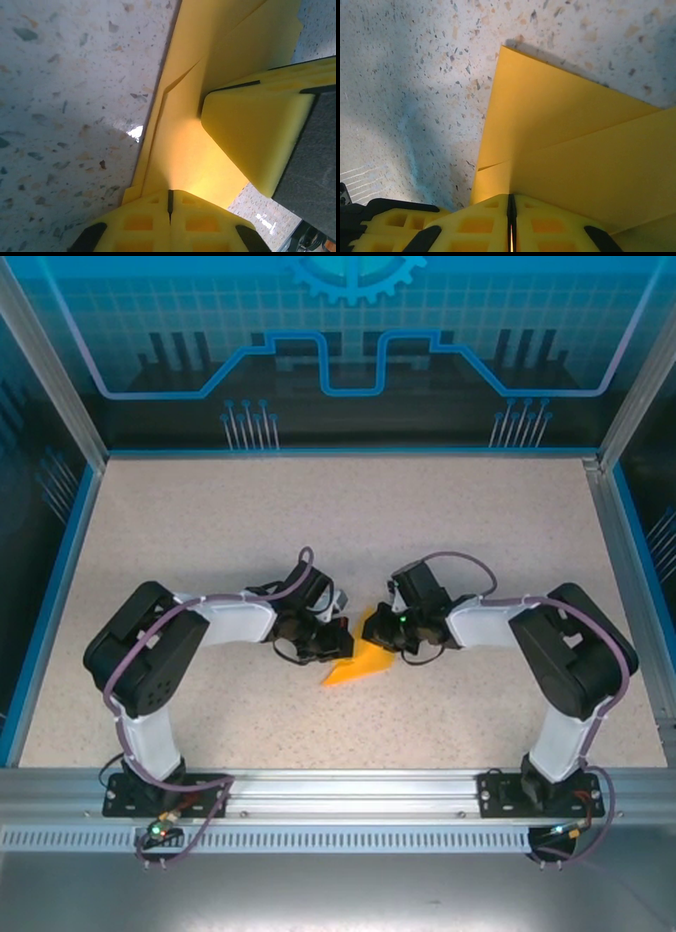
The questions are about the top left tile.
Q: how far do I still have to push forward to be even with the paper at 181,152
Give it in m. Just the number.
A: 0.008
